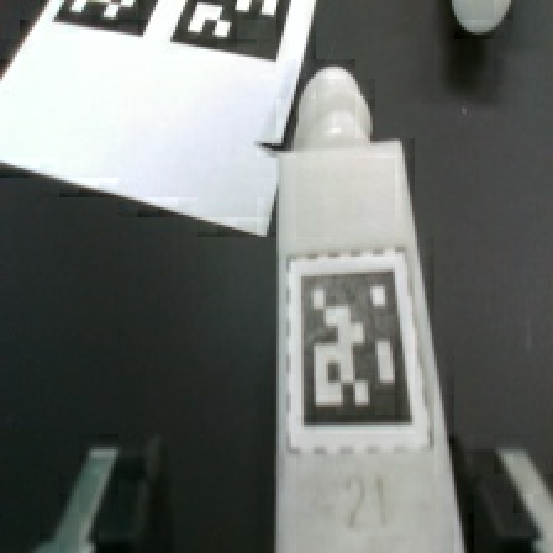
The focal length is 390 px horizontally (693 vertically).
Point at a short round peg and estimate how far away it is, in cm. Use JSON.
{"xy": [329, 104], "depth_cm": 10.9}
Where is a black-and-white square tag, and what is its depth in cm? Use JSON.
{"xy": [346, 339], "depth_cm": 7.7}
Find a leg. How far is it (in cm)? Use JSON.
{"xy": [346, 248], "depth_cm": 8.5}
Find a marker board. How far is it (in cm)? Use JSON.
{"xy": [149, 112], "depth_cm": 15.6}
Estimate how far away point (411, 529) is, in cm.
6.4
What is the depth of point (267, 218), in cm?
13.1
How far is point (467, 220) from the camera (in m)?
0.123
